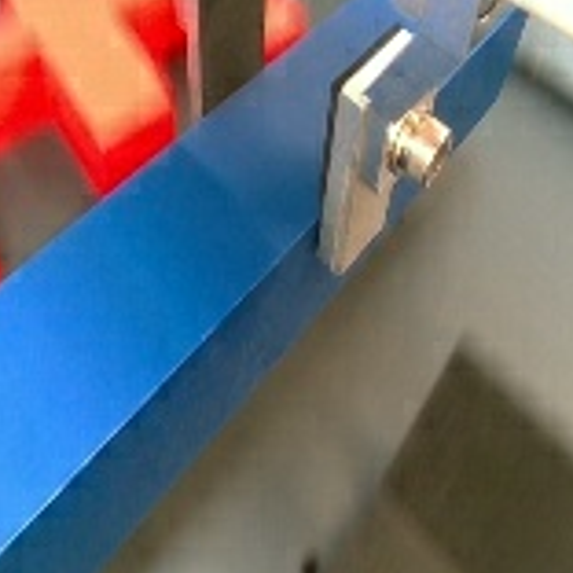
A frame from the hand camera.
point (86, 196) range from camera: 8.7 in
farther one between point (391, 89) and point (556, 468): point (556, 468)
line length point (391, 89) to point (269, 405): 3.6 in
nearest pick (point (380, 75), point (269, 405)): point (380, 75)
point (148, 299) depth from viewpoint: 5.2 in
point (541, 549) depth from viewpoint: 6.0 in
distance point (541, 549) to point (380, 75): 4.0 in
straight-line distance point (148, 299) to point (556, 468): 4.2 in
